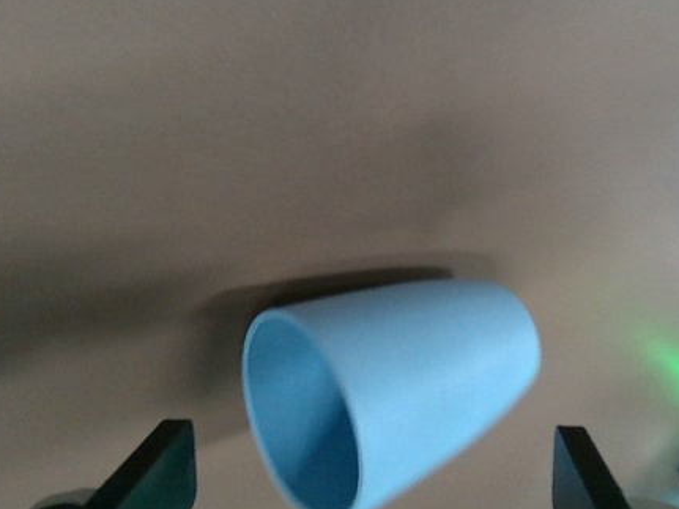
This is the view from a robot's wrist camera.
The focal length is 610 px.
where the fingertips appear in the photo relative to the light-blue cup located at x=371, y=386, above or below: Below.
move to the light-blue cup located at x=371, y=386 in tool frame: Left: 1 millimetre / up: 18 millimetres / forward: 6 millimetres.
